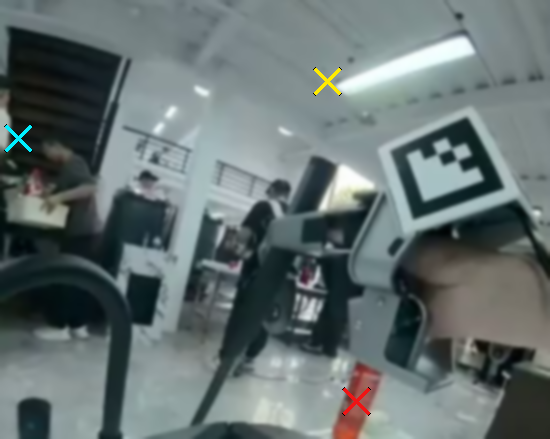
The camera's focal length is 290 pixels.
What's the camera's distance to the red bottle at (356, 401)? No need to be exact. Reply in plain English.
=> Its depth is about 0.5 meters.
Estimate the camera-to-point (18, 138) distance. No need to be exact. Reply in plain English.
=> Roughly 3.0 meters.
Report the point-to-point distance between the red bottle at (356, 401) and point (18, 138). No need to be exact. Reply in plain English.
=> Close to 4.6 meters.
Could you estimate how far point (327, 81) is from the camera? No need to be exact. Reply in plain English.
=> I'd say 3.3 meters.
